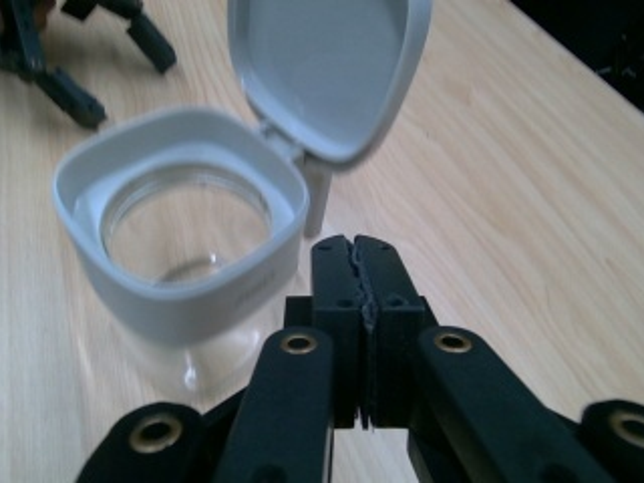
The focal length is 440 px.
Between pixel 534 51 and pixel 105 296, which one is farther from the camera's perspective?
pixel 534 51

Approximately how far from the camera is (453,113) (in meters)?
0.384

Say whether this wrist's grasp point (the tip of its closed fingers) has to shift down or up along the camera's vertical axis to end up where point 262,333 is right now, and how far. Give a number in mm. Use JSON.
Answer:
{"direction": "down", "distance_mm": 42}

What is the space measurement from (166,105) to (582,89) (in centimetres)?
40.3

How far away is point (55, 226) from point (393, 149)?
0.238 metres

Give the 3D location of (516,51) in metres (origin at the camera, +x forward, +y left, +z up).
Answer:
(0.470, -0.208, 0.204)

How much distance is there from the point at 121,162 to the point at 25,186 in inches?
5.78

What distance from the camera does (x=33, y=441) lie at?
7.33 inches

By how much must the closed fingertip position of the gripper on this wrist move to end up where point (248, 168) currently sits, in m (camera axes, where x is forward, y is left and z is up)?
(0.069, 0.037, 0.037)

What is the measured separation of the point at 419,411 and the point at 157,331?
0.091 meters

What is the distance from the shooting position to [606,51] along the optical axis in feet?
4.785

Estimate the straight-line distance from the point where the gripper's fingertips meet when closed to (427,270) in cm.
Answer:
17.6

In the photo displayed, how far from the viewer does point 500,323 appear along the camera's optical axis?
264 mm

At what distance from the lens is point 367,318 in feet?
0.269

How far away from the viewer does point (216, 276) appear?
0.424 ft

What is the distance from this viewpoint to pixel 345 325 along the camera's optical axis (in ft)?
0.259

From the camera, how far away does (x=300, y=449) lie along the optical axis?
5.0 centimetres

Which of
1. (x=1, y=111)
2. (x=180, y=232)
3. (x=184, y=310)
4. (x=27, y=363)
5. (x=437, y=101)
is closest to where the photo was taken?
(x=184, y=310)

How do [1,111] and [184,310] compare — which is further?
[1,111]

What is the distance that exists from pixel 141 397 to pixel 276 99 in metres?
0.150

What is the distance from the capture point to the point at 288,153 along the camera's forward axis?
0.171m

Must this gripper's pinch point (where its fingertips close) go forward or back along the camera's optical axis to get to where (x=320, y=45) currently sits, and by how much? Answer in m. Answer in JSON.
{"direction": "forward", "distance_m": 0.042}

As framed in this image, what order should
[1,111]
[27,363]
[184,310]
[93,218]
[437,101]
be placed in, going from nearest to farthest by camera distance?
[184,310] → [93,218] → [27,363] → [1,111] → [437,101]

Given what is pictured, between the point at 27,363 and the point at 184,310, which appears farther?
the point at 27,363

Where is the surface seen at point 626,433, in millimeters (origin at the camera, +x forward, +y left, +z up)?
(55, -38, -24)

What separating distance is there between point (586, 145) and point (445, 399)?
40.8cm

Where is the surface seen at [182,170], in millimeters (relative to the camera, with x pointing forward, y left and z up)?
(182, 59, 30)
